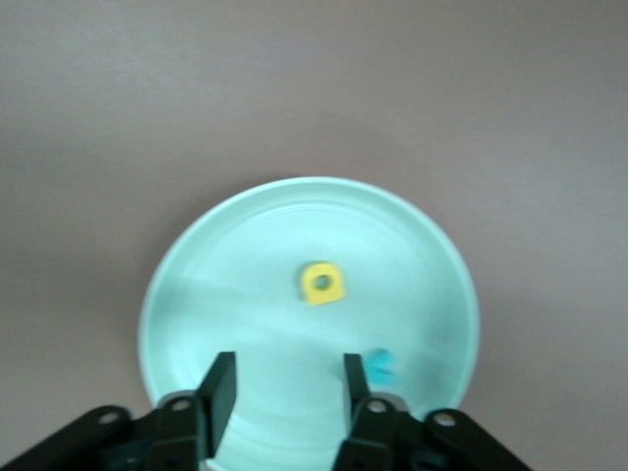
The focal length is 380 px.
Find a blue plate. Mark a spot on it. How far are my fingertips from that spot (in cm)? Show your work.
Where the fingertips would meet: pixel (291, 375), depth ≈ 16.4 cm
Blue plate: pixel (223, 293), depth ≈ 23.5 cm
Ahead = object depth - fingertip depth = 23.5 - 16.4 = 7.1 cm
Right of the fingertips ≈ -4.7 cm
Down from the fingertips ≈ -2.5 cm
Total distance = √(ahead² + right² + down²) = √(7.1² + (-4.7)² + (-2.5)²) = 8.9 cm
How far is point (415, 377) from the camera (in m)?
0.253
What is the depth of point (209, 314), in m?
0.236
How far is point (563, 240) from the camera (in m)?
0.255
